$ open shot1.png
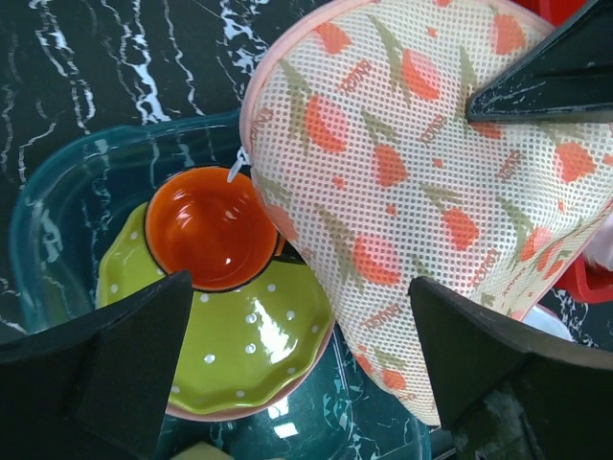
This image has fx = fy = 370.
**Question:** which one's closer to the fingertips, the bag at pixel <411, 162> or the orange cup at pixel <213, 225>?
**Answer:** the bag

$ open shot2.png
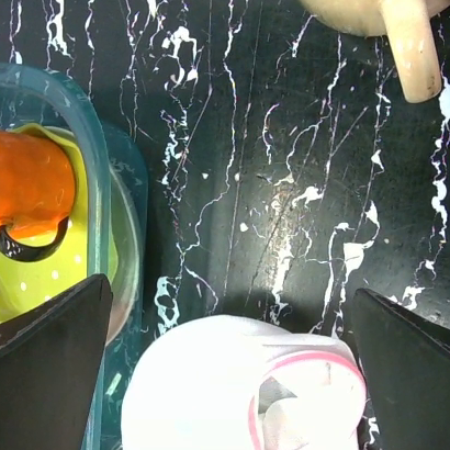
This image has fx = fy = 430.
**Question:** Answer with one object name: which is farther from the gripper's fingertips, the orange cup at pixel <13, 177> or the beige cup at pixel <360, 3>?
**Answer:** the orange cup

